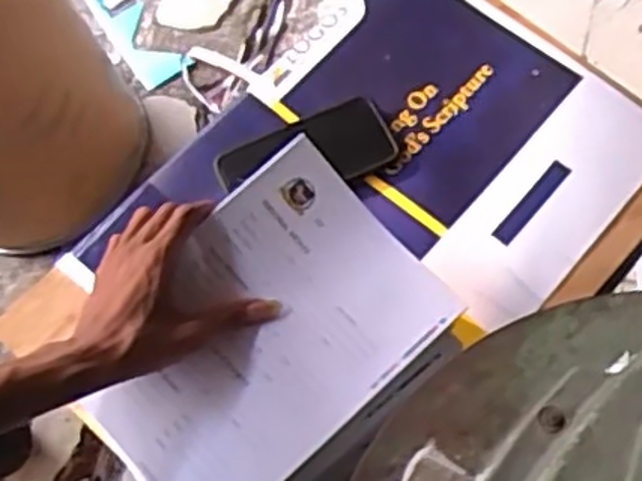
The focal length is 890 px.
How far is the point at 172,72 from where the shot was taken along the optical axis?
1805mm

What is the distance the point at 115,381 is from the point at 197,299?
0.280 ft

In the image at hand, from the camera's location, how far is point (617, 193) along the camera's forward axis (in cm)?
87.5

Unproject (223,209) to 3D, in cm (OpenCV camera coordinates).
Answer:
(-7.2, -2.3, 66.4)

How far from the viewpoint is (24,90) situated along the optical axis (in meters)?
1.35

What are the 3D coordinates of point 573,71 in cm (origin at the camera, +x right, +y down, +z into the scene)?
(26.6, -17.8, 93.2)

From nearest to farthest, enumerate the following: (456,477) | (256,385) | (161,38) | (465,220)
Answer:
(456,477) < (256,385) < (465,220) < (161,38)

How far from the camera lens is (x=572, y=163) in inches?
35.23

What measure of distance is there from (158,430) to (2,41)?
85.5 cm

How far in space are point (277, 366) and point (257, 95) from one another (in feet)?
1.29

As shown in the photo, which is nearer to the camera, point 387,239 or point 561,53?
point 387,239

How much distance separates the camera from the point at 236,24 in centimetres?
185.5

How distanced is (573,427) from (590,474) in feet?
0.11

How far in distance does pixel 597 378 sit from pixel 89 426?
344 millimetres

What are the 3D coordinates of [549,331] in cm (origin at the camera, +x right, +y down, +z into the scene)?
(15.7, 6.3, 60.4)

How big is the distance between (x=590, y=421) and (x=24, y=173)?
105.4 centimetres

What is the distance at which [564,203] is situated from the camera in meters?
0.88

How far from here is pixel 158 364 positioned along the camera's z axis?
0.60 m

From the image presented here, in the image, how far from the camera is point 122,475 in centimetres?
59.7

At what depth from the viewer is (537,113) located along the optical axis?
92.1cm

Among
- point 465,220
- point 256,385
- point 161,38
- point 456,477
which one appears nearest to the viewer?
point 456,477

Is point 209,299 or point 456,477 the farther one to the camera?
point 209,299

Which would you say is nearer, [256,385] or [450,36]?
[256,385]
